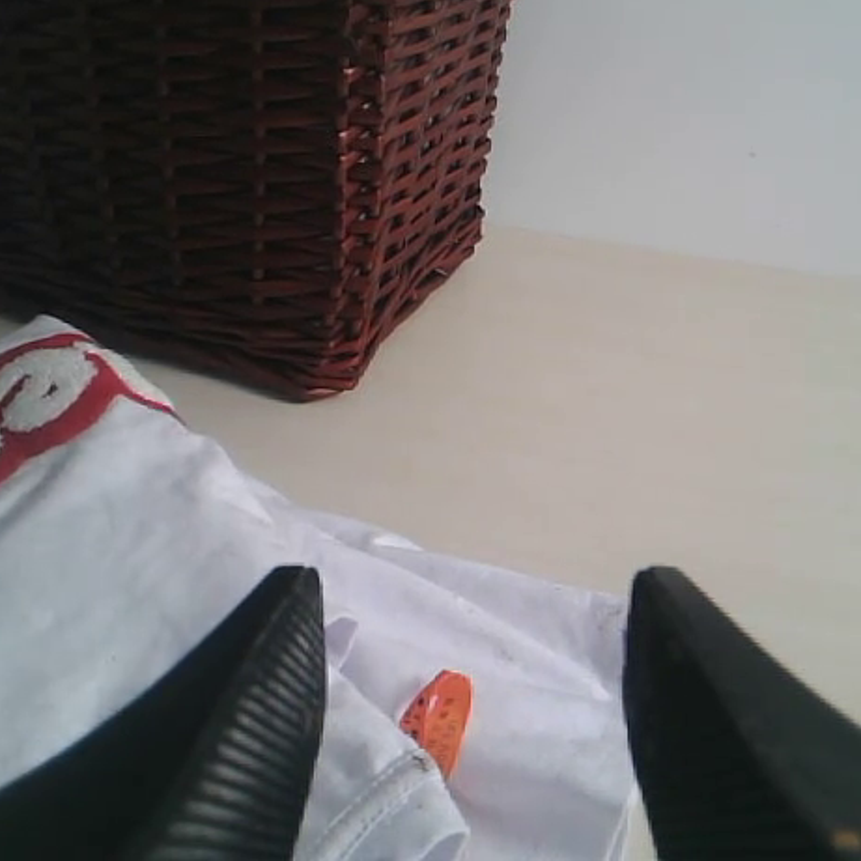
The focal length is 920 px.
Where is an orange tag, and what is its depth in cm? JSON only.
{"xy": [434, 716], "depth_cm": 30.0}
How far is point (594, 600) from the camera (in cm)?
36.6
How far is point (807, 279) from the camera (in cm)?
65.1
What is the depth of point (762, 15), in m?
0.567
